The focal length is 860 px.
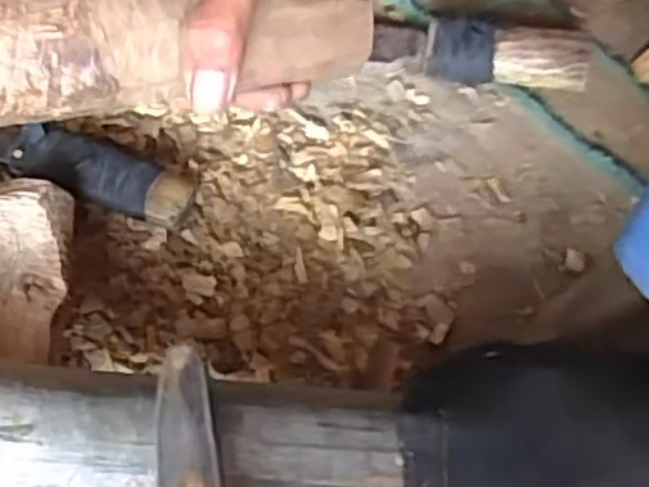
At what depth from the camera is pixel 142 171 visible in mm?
566

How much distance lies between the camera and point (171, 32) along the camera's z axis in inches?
12.96

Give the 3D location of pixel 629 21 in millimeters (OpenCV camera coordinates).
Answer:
(237, -183, 756)

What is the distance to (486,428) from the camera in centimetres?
45.8

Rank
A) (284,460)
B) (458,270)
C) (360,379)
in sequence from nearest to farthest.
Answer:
(284,460), (360,379), (458,270)

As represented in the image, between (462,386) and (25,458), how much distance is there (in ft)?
0.718

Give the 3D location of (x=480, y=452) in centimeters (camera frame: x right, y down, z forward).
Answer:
(6.7, 9.5, 45.2)

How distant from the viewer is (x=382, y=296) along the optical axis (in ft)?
1.965

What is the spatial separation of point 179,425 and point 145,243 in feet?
0.607

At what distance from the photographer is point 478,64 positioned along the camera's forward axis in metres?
0.663

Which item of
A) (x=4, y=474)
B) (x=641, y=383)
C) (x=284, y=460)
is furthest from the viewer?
(x=641, y=383)

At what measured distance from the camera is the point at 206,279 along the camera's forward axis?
22.30 inches

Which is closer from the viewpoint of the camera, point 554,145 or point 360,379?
point 360,379

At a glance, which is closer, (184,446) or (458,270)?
(184,446)

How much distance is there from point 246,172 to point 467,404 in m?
0.228

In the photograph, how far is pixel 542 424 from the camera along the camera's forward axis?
1.512ft

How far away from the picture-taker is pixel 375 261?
60.9 cm

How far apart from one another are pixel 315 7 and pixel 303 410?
0.669 ft

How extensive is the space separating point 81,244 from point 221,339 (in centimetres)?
11.1

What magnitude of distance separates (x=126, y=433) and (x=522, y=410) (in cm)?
19.1

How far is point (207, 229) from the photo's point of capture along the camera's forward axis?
0.587 meters

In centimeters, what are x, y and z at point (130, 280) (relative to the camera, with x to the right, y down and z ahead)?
(-12.6, 2.5, 55.7)
